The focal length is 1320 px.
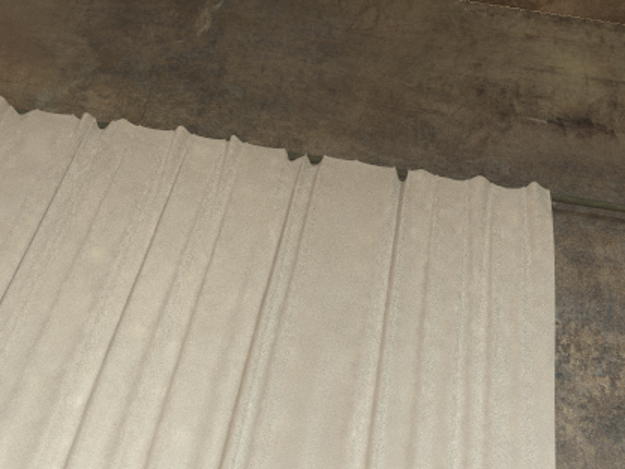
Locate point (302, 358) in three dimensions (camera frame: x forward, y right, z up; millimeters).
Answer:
(7027, -57, -668)

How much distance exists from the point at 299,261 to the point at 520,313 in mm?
1304

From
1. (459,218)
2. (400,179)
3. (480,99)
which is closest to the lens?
(459,218)

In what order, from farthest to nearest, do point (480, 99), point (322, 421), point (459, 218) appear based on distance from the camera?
point (480, 99), point (459, 218), point (322, 421)

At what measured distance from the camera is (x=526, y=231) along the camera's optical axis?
324 inches

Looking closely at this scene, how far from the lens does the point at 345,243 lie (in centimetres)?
792

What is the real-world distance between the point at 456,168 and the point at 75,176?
8.45ft

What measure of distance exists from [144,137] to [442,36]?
2985 millimetres

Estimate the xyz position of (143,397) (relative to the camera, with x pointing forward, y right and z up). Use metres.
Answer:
(6.63, -0.86, -0.83)

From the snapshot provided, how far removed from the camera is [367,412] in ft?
22.2

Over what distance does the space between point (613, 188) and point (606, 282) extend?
108 centimetres

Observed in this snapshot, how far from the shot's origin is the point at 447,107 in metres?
9.64

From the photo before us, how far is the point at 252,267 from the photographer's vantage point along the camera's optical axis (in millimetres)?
7607

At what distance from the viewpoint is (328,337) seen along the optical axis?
7172 millimetres

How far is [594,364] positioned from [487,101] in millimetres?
2852

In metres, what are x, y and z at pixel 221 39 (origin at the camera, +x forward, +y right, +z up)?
(10.10, -0.70, 1.47)

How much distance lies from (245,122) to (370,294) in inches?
85.4

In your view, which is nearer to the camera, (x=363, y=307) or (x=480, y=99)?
(x=363, y=307)

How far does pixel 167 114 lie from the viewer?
9166mm

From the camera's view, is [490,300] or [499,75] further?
[499,75]

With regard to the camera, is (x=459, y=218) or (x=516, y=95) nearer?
(x=459, y=218)

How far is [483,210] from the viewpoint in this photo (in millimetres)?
8306

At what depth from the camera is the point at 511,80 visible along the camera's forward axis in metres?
10.1
